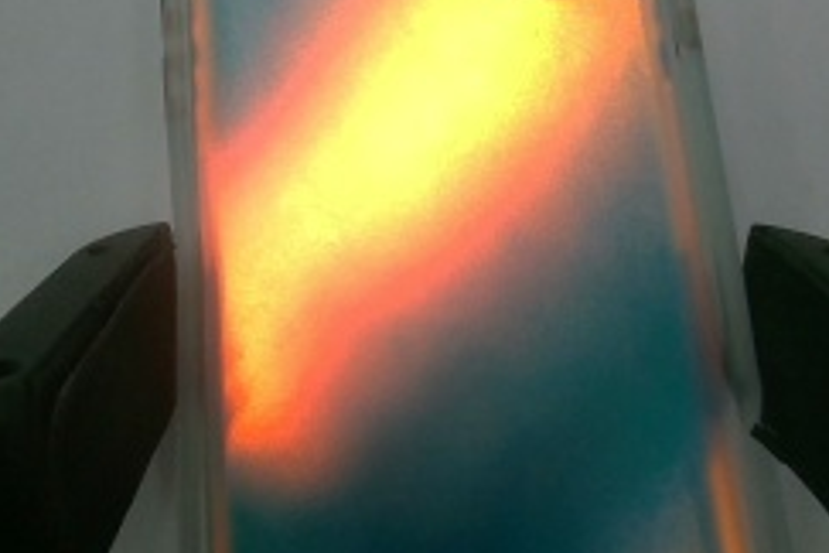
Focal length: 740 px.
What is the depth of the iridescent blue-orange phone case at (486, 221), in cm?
9.1
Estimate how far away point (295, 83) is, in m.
0.092
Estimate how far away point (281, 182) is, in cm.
9.0
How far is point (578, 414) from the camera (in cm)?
8.6
